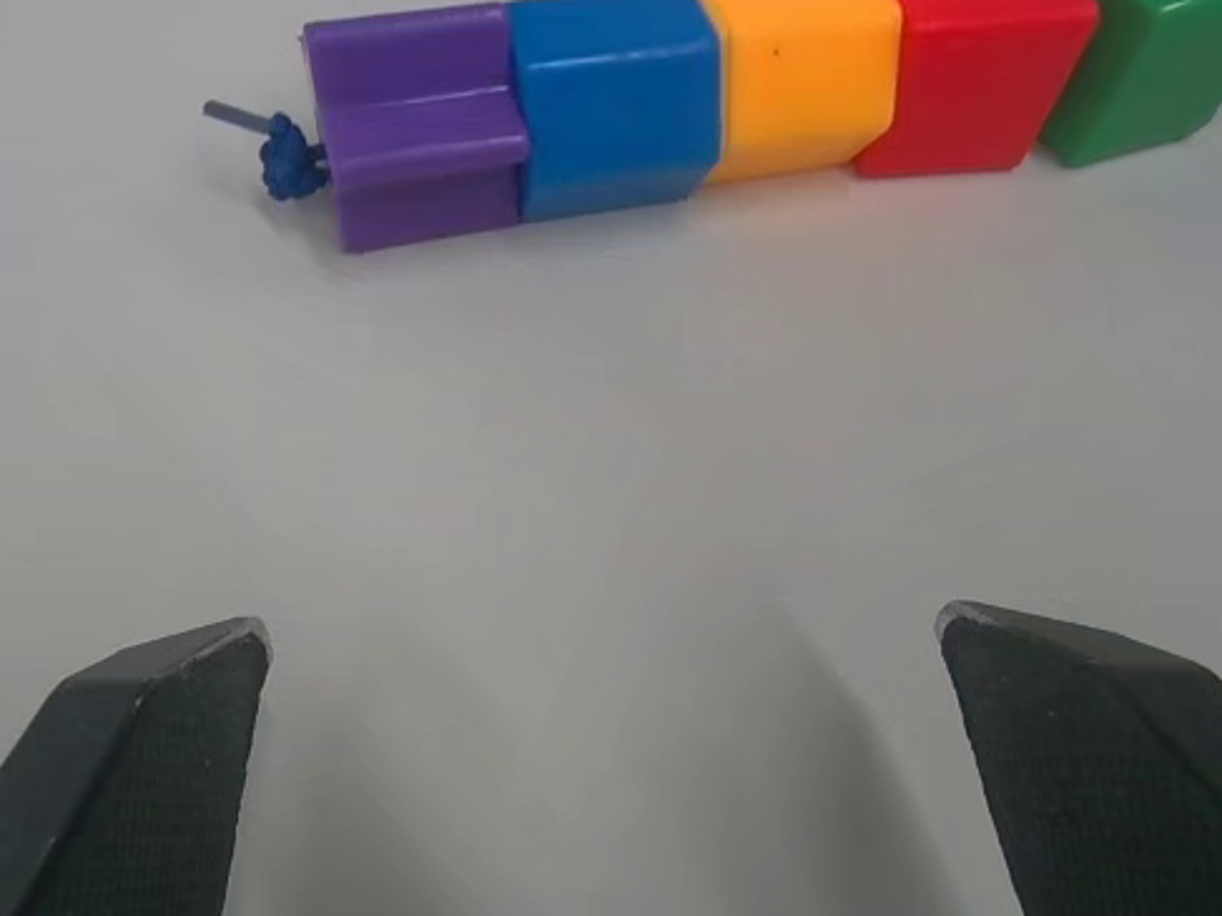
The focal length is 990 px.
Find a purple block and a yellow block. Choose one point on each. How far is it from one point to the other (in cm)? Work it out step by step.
Purple block: at (425, 134), depth ≈ 15.6 cm
Yellow block: at (809, 26), depth ≈ 15.7 cm
Difference in the image plane ≈ 6.4 cm
Depth difference = 15.7 − 15.6 = 0.1 cm
Distance = √(difference in the image plane² + depth difference²) = √(6.4² + 0.1²) = 6.4 cm
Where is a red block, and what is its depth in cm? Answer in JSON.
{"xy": [999, 26], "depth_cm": 15.8}
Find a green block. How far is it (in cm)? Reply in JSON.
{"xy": [1188, 16], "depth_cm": 16.2}
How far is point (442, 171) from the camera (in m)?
0.158
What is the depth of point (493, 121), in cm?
15.8
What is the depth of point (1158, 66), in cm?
16.8
